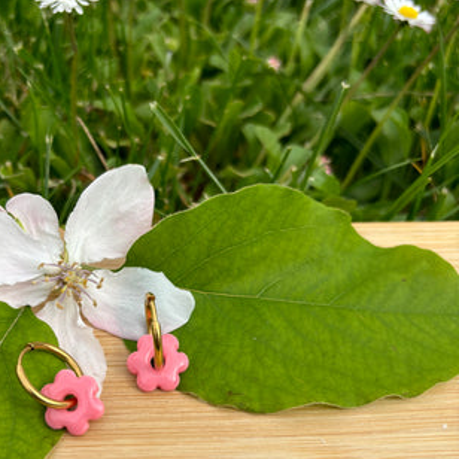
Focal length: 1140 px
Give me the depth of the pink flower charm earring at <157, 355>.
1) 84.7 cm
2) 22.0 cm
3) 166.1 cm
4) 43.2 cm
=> 2
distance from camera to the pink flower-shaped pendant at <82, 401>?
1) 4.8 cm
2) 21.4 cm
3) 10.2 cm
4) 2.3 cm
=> 2
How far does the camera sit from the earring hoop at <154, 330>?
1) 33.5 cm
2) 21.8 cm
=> 2
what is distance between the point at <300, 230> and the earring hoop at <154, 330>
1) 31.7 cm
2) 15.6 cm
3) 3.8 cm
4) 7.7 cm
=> 3
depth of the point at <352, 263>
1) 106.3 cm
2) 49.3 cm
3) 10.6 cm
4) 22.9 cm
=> 4
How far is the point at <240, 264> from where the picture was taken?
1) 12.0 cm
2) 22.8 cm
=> 2
